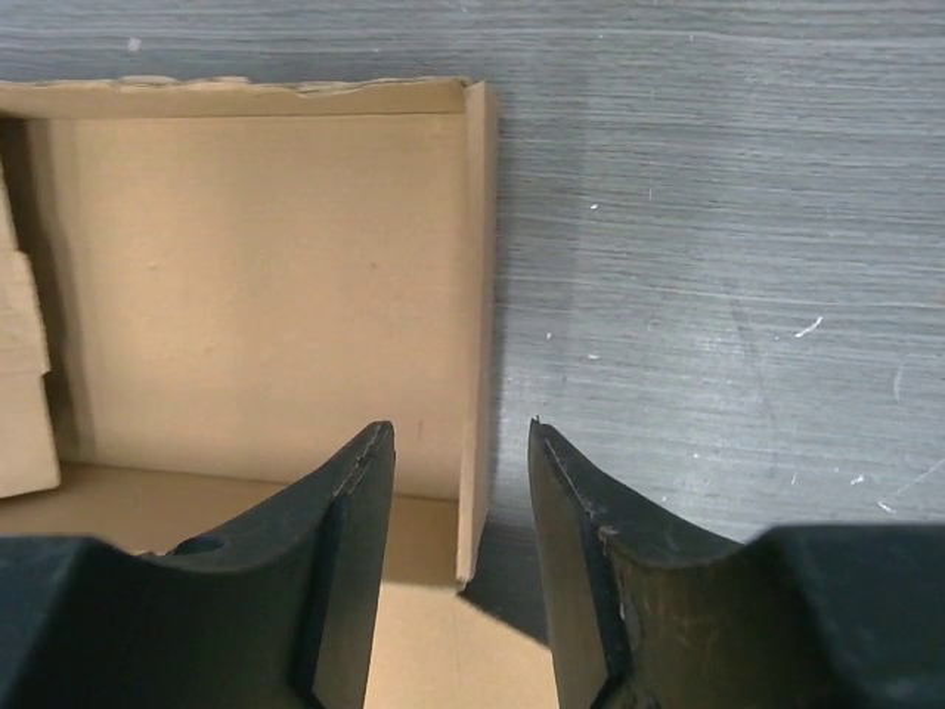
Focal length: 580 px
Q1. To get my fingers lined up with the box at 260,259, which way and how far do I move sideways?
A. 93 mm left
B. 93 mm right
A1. A. 93 mm left

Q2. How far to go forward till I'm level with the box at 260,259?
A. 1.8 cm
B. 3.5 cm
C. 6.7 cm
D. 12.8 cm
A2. D. 12.8 cm

